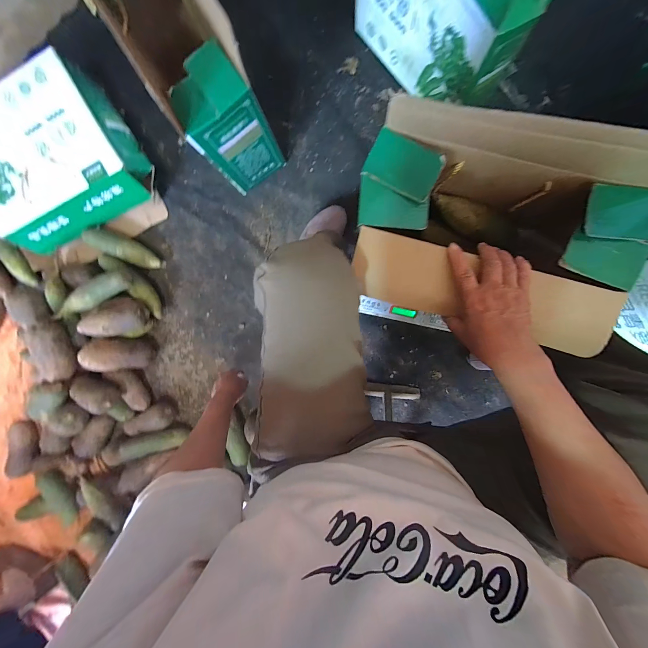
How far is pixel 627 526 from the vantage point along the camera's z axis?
246 mm

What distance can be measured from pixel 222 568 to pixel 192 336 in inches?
26.40

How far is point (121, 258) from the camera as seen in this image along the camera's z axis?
2.342 feet

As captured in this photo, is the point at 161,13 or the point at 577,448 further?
the point at 161,13

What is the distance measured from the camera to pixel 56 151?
61.9 centimetres

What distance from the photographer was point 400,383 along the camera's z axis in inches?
29.12

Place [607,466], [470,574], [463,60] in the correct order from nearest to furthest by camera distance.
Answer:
[470,574] < [607,466] < [463,60]

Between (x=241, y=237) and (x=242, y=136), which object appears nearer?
(x=242, y=136)

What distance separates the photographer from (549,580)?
211 mm

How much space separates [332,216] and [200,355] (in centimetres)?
51.3

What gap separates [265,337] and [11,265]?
88.9 centimetres

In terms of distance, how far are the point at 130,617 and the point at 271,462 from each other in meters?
0.215

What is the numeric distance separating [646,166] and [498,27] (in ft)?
0.929

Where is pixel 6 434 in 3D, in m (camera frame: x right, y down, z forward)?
(-0.938, 0.326, 0.823)

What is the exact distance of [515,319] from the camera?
0.320m

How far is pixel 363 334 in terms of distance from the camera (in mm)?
733

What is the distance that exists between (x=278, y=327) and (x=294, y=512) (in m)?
0.171

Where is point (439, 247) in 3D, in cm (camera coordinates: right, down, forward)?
(15.0, -10.0, 36.3)

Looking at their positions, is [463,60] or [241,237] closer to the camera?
[463,60]

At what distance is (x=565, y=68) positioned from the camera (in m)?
0.527

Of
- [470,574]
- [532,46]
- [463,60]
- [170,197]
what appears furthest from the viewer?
[170,197]

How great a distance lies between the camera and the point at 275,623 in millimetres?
166

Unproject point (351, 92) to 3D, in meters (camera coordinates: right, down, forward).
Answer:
(0.067, -0.570, 0.687)
